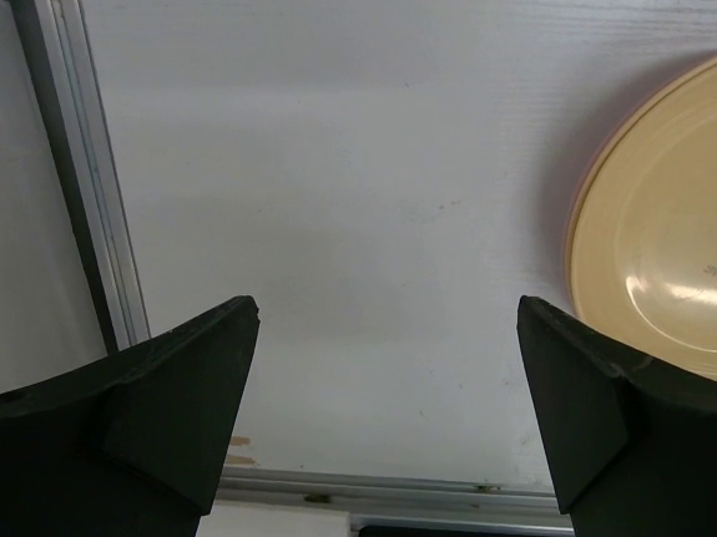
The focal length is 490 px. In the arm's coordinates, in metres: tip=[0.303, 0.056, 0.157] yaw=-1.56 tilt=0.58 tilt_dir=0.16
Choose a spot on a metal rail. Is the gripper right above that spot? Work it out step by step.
Metal rail: at (75, 172)
Where the gripper would land: (416, 204)
Offset right in the picture ≈ -0.241 m
Offset up in the picture ≈ 0.012 m
Picture right, in the arm's axes = (cos(yaw), sin(yaw)) = (cos(-1.56), sin(-1.56)) = (0.011, -1.000)
Picture up, in the arm's axes = (-sin(yaw), cos(yaw)) = (1.000, 0.011)
Move = offset right × picture right + offset up × picture up = -0.241 × (0.011, -1.000) + 0.012 × (1.000, 0.011) = (0.009, 0.241) m
Target = tip + move = (0.303, 0.056) + (0.009, 0.241) = (0.312, 0.297) m
Distance to move = √(0.009² + 0.241²) = 0.241 m
Lined up (within 0.02 m)? 0.241 ≥ 0.02, so no
